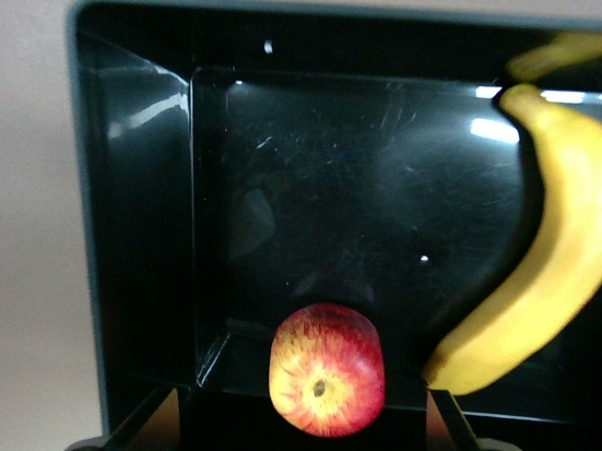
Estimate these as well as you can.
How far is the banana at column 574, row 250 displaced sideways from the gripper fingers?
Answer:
14.1 cm to the right
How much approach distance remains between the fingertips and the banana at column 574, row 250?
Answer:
6.5 cm
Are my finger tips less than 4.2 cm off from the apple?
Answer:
nope
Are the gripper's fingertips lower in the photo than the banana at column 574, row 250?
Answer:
yep
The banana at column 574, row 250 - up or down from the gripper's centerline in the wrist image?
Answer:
up
